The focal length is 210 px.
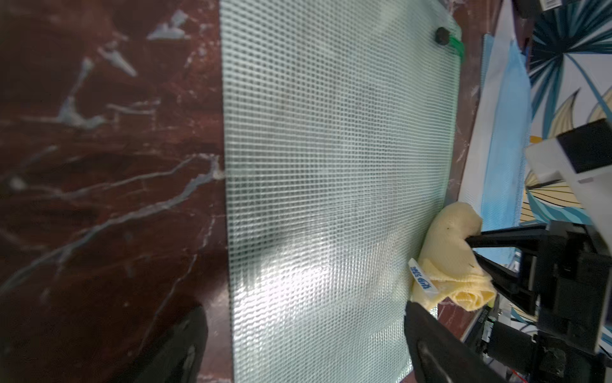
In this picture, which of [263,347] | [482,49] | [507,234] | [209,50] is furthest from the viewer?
[482,49]

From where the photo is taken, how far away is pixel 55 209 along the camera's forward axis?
6.7 cm

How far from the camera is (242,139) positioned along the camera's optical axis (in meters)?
0.101

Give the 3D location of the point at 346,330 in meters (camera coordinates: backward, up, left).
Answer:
(-0.162, -0.099, -0.032)

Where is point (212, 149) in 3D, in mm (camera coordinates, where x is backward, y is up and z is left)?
(-93, 17, 40)

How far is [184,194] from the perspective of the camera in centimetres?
8.8

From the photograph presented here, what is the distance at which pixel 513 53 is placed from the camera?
36.4cm

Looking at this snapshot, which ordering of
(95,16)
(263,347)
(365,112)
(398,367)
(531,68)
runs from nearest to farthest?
(95,16) < (263,347) < (365,112) < (398,367) < (531,68)

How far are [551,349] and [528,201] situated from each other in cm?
37.3

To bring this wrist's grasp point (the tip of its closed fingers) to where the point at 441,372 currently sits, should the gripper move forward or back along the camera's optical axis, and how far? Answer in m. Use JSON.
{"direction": "back", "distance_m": 0.025}

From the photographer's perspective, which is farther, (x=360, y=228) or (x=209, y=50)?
(x=360, y=228)

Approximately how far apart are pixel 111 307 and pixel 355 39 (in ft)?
0.579

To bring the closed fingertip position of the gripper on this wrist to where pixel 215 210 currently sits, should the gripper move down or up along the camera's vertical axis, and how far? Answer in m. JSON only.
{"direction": "up", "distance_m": 0.042}

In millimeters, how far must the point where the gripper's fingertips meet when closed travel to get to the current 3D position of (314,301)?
47

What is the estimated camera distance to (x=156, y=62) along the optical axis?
0.079m

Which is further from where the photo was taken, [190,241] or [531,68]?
[531,68]

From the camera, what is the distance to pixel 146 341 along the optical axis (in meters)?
0.085

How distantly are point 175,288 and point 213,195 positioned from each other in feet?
0.129

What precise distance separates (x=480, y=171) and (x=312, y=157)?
33.4cm

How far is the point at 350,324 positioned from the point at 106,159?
17.3cm

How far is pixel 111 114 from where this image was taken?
0.073 meters

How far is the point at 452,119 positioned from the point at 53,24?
306 mm

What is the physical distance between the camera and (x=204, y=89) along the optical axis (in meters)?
0.089

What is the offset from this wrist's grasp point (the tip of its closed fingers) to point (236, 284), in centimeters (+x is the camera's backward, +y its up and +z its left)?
(-1.0, 0.7, 3.4)

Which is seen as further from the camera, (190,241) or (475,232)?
(475,232)

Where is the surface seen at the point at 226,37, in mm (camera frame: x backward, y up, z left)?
(-93, 62, 34)

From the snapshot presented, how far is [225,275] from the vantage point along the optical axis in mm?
102
